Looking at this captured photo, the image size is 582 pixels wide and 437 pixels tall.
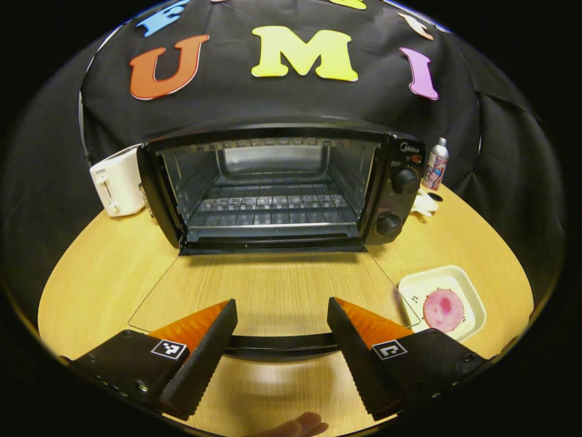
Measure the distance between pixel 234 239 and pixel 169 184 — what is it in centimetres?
11.8

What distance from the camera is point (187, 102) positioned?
1.361 ft

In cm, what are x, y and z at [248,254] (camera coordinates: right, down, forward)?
(-6.1, 6.0, 27.4)

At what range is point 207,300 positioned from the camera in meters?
0.205

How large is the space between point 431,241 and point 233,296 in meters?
0.354

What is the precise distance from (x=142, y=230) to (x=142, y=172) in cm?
21.3

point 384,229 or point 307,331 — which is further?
point 384,229

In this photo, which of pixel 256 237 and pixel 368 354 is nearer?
pixel 368 354

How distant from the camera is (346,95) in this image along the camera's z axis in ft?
1.482

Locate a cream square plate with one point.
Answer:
[470,291]

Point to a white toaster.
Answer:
(117, 181)

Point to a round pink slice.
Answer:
(443, 309)

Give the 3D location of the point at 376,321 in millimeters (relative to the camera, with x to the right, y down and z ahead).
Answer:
(56, 75, 99)

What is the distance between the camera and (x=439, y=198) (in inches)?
16.58

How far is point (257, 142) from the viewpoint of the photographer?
0.169 m

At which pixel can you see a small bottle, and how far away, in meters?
[437,163], 0.406 meters

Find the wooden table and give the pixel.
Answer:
(100,273)

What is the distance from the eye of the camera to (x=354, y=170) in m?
0.258

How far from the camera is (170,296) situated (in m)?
0.201

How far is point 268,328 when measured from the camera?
0.588 feet

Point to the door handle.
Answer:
[281,346]

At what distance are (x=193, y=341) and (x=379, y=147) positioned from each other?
0.808 feet
